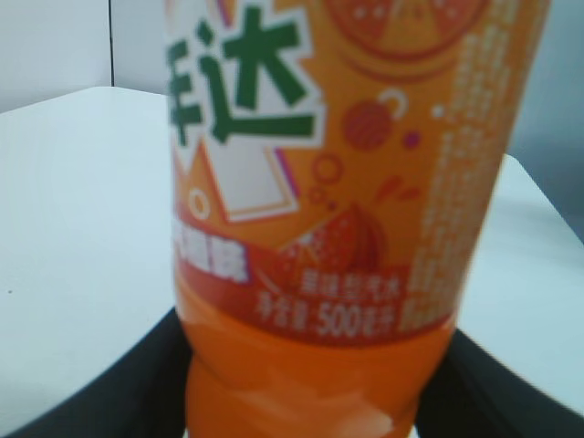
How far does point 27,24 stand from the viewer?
0.476 meters

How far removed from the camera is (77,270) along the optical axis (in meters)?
0.235

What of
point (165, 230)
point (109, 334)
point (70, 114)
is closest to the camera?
point (109, 334)

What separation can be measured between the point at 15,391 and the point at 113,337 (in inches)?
1.63

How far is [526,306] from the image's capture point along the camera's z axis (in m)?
0.261

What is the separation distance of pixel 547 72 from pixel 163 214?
0.444m

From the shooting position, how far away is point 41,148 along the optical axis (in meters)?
0.363

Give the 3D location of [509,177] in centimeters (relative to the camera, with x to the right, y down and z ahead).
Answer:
(22.4, -3.0, 47.0)

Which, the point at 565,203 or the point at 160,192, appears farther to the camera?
the point at 565,203

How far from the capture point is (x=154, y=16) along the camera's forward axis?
576 mm

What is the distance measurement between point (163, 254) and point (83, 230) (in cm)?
5.3

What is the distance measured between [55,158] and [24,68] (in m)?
0.208

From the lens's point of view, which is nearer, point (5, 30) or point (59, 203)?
point (59, 203)

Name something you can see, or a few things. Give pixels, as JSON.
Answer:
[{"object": "label", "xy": [337, 165]}]

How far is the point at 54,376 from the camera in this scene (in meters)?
0.175

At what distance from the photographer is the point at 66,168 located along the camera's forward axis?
0.340m

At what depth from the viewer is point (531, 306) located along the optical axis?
262mm

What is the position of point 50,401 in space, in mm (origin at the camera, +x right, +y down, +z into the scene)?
(-89, 71, 165)
